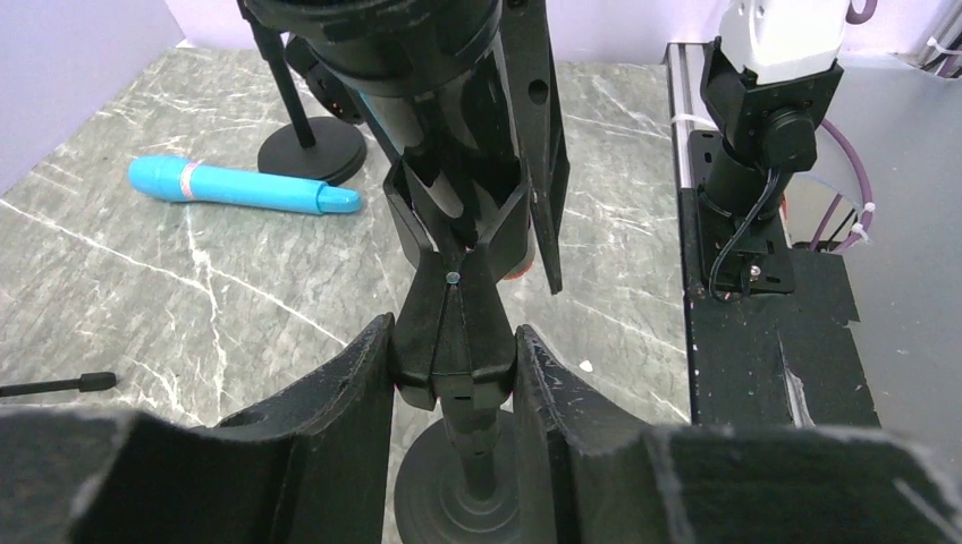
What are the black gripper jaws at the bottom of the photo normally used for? They are normally used to grasp and hold objects.
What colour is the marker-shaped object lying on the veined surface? The marker-shaped object is light blue.
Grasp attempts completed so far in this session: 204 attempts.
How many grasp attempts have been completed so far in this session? 204 attempts
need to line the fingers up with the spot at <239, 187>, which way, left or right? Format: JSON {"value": "left"}
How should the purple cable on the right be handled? Gently, without pulling or snagging it.
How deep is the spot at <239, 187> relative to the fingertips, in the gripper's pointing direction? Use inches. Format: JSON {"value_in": 11}
